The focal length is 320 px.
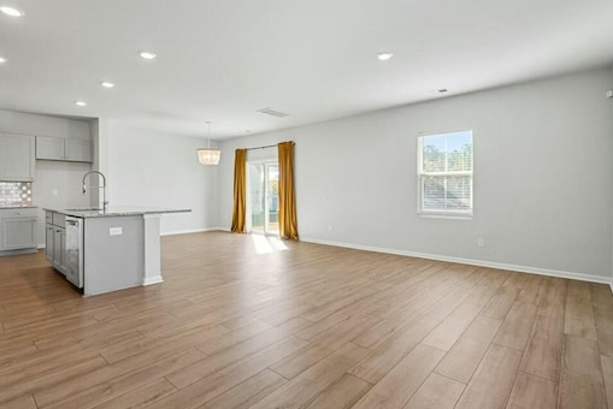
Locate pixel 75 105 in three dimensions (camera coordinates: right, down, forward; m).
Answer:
(-4.17, -1.81, 5.81)

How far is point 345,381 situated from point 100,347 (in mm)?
1852

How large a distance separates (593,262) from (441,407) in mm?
3715

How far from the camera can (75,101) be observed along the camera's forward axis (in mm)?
5575

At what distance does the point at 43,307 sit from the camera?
3.35 metres

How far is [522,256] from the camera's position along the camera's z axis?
4.65 metres

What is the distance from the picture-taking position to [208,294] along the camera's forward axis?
3773 mm

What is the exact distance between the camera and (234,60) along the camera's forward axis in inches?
148

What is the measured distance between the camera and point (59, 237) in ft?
14.8

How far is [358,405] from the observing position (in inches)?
71.4

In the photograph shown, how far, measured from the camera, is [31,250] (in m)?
6.33

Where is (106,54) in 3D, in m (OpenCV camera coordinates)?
(-2.25, -1.69, 3.60)

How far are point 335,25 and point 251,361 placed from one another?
9.48 feet

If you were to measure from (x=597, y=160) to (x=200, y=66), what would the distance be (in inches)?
201

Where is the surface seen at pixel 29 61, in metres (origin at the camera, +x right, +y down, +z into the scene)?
(-3.28, -1.70, 3.80)

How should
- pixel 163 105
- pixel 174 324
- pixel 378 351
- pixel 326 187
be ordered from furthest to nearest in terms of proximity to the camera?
pixel 326 187 → pixel 163 105 → pixel 174 324 → pixel 378 351

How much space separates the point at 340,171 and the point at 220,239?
3330mm

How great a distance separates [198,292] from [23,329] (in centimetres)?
152

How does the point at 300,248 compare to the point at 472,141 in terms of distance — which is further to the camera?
the point at 300,248

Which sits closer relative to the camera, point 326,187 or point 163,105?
point 163,105

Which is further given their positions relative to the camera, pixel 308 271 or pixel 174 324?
pixel 308 271

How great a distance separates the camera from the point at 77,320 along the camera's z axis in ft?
9.86

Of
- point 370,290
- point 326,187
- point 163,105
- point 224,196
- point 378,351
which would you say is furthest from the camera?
point 224,196
